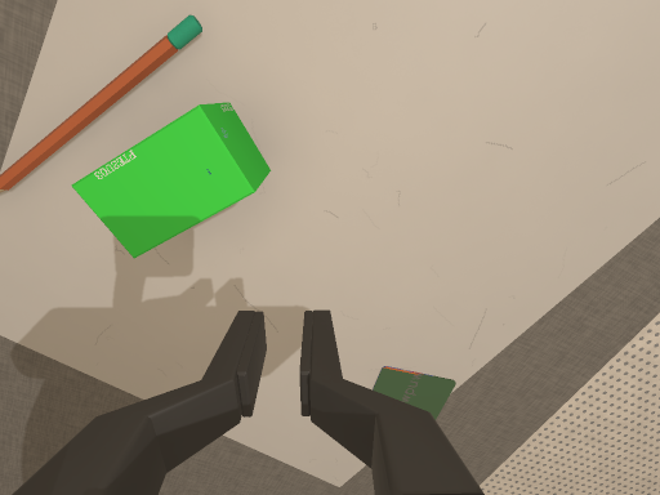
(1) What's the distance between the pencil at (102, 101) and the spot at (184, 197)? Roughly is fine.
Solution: About 68 millimeters
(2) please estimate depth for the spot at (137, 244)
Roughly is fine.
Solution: About 142 millimeters
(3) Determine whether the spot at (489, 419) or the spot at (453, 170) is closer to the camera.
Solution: The spot at (453, 170)
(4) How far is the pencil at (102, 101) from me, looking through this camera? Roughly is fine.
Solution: About 154 millimeters
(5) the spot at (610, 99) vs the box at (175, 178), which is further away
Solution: The spot at (610, 99)
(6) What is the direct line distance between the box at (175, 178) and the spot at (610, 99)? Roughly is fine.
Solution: About 200 millimeters
